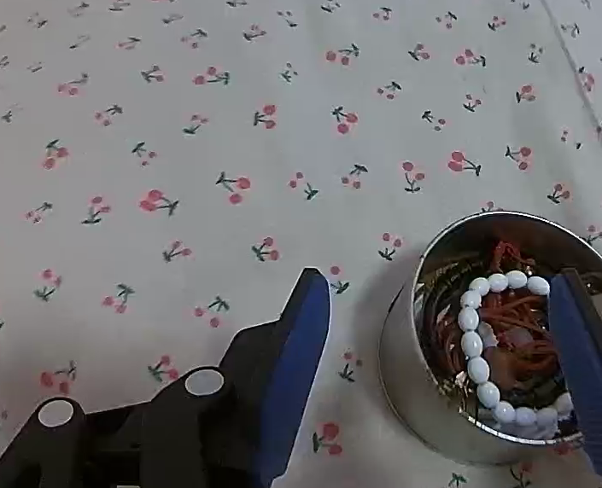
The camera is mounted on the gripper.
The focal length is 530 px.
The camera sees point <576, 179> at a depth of 254 mm.
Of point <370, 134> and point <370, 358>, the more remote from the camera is point <370, 134>.
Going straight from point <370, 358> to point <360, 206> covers 73 mm.
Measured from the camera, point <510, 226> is 209 mm away.
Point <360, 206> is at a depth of 247 mm.
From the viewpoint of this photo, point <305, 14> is 292 mm away.
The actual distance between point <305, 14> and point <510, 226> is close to 177 mm.
